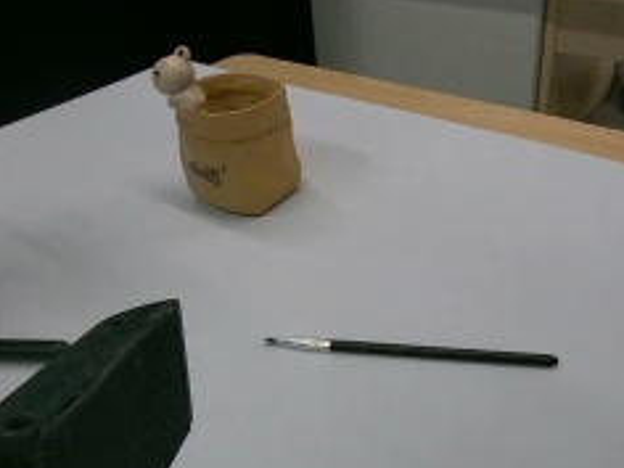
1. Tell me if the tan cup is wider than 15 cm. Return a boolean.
false
